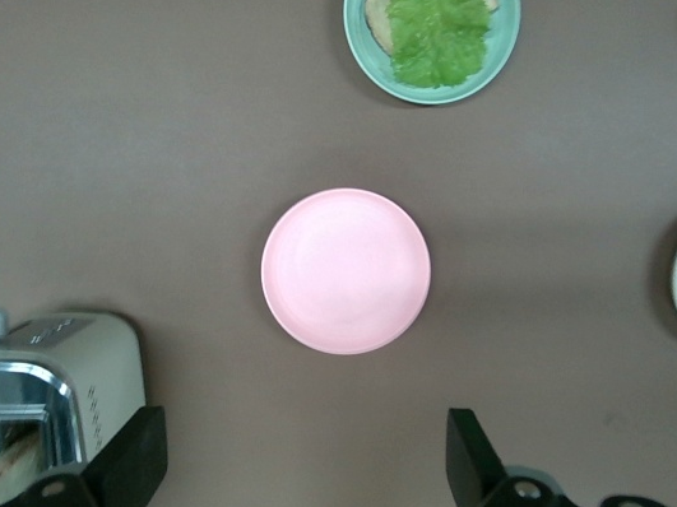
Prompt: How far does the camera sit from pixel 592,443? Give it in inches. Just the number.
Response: 25.5

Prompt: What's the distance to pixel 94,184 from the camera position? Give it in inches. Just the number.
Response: 22.7

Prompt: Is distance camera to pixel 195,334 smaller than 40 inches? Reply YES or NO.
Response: YES

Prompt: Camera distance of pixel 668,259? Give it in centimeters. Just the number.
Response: 61.9

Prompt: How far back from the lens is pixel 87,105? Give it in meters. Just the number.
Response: 0.563

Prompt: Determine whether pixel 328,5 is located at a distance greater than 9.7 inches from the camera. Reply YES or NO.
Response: YES

